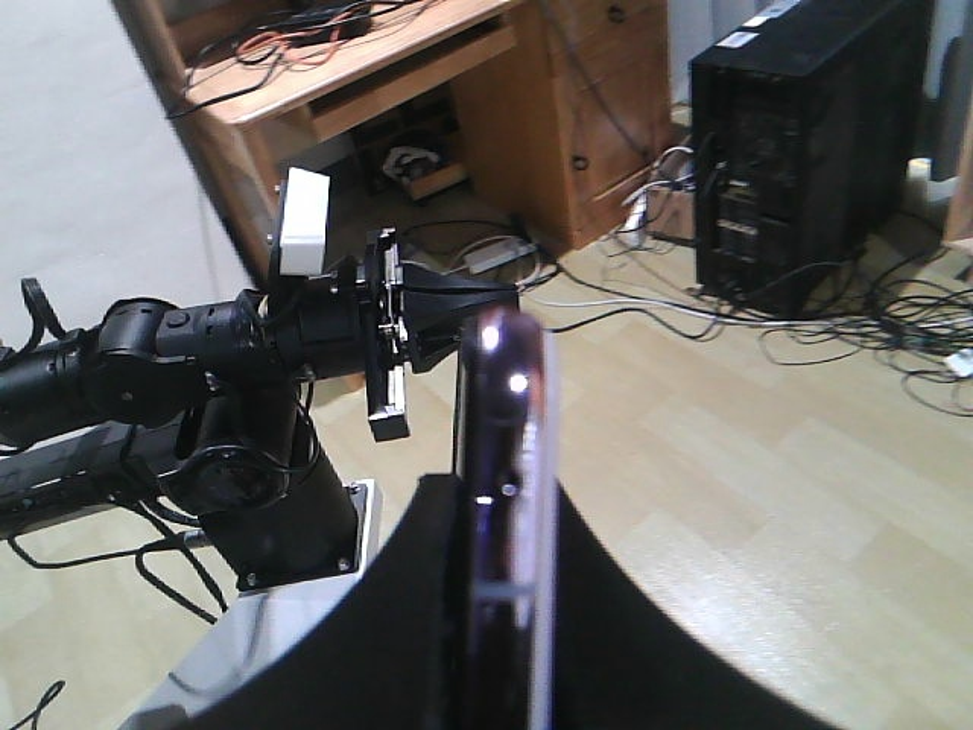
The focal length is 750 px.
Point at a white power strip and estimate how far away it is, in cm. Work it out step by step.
Position in the image: (502, 251)
Opposite edges: (467, 266), (529, 241)
Span in pixels = sqrt((529 - 467)^2 + (266 - 241)^2) = 67 px
Real span ≈ 19.5 cm
Depth = focal length * real span / span in pixels = 750 * 19.5 / 67 = 218.3 cm
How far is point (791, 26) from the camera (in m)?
1.564
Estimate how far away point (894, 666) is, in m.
1.150
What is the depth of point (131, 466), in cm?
44.9
